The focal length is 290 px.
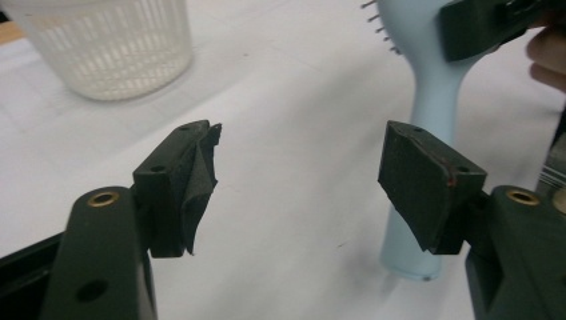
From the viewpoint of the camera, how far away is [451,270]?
186 mm

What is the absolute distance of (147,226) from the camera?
0.244 ft

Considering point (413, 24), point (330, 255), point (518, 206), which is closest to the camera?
point (518, 206)

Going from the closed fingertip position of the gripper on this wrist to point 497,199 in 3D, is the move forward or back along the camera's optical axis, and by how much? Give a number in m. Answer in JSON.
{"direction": "back", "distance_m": 0.038}

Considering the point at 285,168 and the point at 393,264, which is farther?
the point at 285,168

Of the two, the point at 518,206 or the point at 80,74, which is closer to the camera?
the point at 518,206

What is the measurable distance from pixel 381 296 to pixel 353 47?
277mm

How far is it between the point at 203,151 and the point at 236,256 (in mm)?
110

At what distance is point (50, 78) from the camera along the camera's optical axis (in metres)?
0.285

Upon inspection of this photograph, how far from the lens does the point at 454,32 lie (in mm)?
116

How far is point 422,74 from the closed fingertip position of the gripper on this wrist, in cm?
7.3

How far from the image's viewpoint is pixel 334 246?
19.3cm

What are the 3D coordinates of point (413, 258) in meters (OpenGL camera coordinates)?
(0.063, -0.048, -0.141)

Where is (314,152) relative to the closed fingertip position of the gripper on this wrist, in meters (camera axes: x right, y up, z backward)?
(0.021, 0.002, -0.134)

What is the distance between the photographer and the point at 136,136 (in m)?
0.243

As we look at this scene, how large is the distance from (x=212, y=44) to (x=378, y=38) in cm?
20.4

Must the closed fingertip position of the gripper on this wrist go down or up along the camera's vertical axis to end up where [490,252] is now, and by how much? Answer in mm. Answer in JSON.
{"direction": "down", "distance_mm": 27}

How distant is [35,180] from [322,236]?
21.4 centimetres

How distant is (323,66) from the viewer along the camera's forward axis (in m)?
0.319

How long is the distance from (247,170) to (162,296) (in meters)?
0.103

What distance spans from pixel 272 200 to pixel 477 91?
25.5 cm

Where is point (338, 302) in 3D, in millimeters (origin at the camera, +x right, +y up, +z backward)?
(33, -84, -171)

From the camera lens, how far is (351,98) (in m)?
0.287

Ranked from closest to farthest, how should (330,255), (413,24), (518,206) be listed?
(518,206) < (413,24) < (330,255)

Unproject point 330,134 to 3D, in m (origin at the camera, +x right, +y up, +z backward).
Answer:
(0.041, 0.023, -0.255)

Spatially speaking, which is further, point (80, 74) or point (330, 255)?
point (80, 74)

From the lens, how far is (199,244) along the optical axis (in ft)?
0.618
